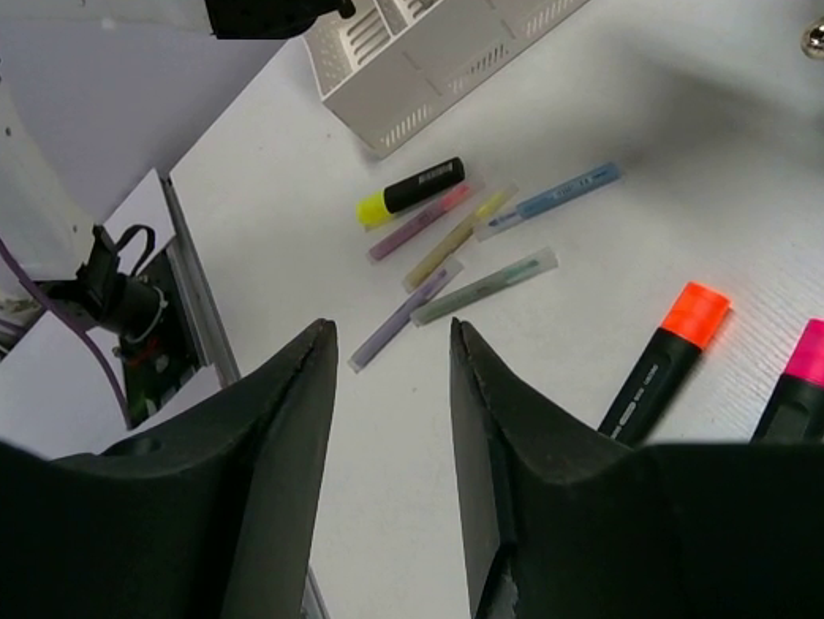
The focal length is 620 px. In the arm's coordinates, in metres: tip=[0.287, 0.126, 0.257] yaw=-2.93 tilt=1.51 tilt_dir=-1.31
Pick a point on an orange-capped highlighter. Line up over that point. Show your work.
Orange-capped highlighter: pixel (688, 330)
Where the gripper would land: (665, 524)
Error right in the picture ≈ 0.036 m
Error up in the picture ≈ 0.093 m
Picture right, in the arm's axes = (cos(yaw), sin(yaw)) = (cos(-2.93), sin(-2.93)) = (-0.978, -0.210)
Picture up, in the arm's axes = (-sin(yaw), cos(yaw)) = (0.210, -0.978)
Move = error right * picture right + error up * picture up = 0.036 * (-0.978, -0.210) + 0.093 * (0.210, -0.978) = (-0.016, -0.099) m
Target = tip + move = (0.287, 0.126) + (-0.016, -0.099) = (0.271, 0.027) m
Length of the move = sqrt((-0.016)^2 + (-0.099)^2) = 0.100 m
Already lined up (within 0.02 m)? 0.100 >= 0.02, so no
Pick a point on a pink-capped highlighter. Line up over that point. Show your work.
Pink-capped highlighter: pixel (815, 382)
Where the gripper would land: (665, 524)
Error right in the picture ≈ 0.087 m
Error up in the picture ≈ 0.051 m
Picture right, in the arm's axes = (cos(yaw), sin(yaw)) = (cos(-2.93), sin(-2.93)) = (-0.978, -0.210)
Picture up, in the arm's axes = (-sin(yaw), cos(yaw)) = (0.210, -0.978)
Move = error right * picture right + error up * picture up = 0.087 * (-0.978, -0.210) + 0.051 * (0.210, -0.978) = (-0.074, -0.068) m
Target = tip + move = (0.287, 0.126) + (-0.074, -0.068) = (0.213, 0.058) m
Length of the move = sqrt((-0.074)^2 + (-0.068)^2) = 0.100 m
Already lined up (within 0.02 m)? 0.100 >= 0.02, so no
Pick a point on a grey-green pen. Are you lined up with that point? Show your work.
Grey-green pen: pixel (543, 262)
Where the gripper would land: (665, 524)
Error right in the picture ≈ -0.046 m
Error up in the picture ≈ 0.177 m
Picture right, in the arm's axes = (cos(yaw), sin(yaw)) = (cos(-2.93), sin(-2.93)) = (-0.978, -0.210)
Picture up, in the arm's axes = (-sin(yaw), cos(yaw)) = (0.210, -0.978)
Move = error right * picture right + error up * picture up = -0.046 * (-0.978, -0.210) + 0.177 * (0.210, -0.978) = (0.082, -0.163) m
Target = tip + move = (0.287, 0.126) + (0.082, -0.163) = (0.369, -0.037) m
Length of the move = sqrt(0.082^2 + (-0.163)^2) = 0.182 m
Lined up (within 0.02 m)? 0.182 >= 0.02, so no
